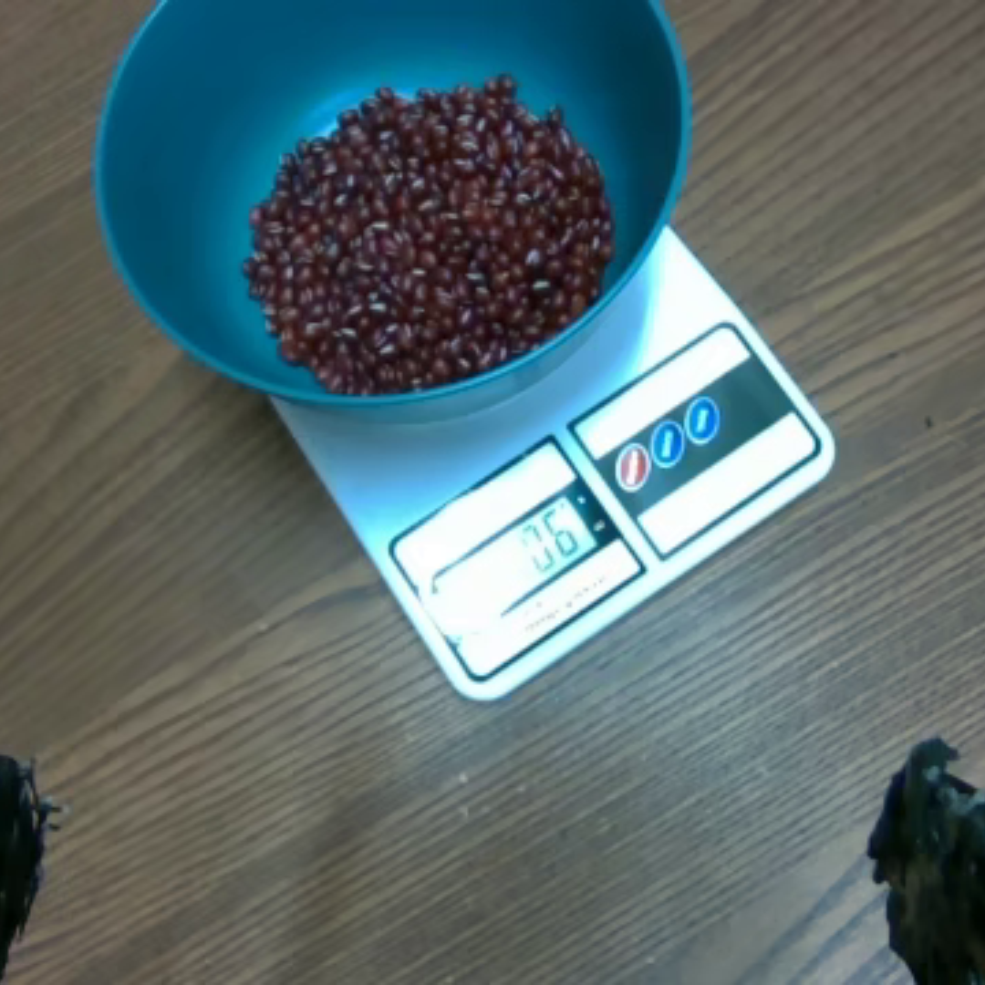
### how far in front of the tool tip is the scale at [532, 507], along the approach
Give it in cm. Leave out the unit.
20

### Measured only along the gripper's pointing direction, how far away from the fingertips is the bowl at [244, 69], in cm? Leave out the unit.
26

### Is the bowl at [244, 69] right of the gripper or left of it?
left

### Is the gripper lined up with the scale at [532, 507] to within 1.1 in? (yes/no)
no

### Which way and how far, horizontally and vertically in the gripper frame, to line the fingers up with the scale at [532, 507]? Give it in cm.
right: 2, then down: 6

